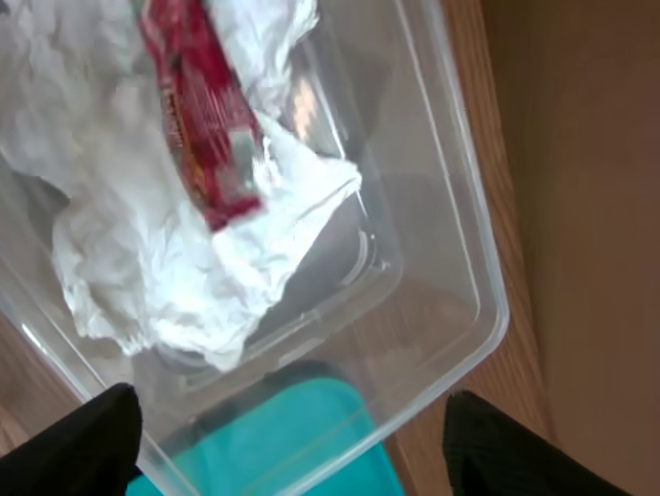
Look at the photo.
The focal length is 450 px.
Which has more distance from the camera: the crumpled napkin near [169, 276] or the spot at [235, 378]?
The spot at [235, 378].
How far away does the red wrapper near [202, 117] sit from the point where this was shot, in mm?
213 millimeters.
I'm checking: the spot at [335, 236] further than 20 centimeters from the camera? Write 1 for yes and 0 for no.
1
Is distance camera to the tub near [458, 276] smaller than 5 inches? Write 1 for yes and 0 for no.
0
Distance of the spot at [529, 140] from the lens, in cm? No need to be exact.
34 centimeters.
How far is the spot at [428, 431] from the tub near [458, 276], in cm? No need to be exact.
21 centimeters.
